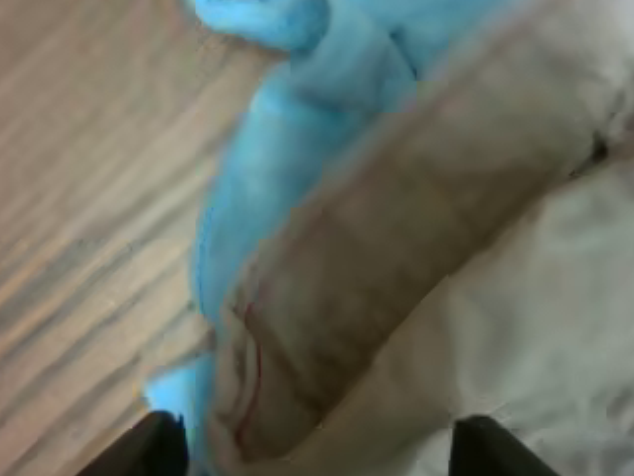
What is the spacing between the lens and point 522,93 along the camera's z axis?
149 mm

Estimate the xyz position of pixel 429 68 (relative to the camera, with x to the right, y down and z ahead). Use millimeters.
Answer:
(26, -40, 148)

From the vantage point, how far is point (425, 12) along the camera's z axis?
149 millimetres

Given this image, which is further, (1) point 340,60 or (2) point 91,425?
(2) point 91,425

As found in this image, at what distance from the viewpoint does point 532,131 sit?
15.1 cm

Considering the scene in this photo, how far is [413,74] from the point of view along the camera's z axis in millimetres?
148

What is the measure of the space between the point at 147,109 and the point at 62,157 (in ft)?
0.08

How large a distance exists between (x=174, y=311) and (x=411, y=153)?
7.0 cm

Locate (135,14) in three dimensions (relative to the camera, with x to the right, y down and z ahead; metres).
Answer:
(-0.044, -0.054, 0.154)

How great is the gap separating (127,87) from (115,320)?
58 mm

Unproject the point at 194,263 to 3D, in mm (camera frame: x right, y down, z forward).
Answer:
(-30, 6, 160)

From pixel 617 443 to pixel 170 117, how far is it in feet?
0.45

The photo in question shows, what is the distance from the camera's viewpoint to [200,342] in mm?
163

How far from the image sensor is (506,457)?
0.251ft

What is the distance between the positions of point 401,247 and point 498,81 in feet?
0.15

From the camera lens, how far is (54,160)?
0.16 metres

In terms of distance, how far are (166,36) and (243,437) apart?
0.320 ft

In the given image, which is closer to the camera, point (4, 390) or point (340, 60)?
point (340, 60)

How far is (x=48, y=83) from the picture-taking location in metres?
0.15

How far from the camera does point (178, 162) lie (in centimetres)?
15.8
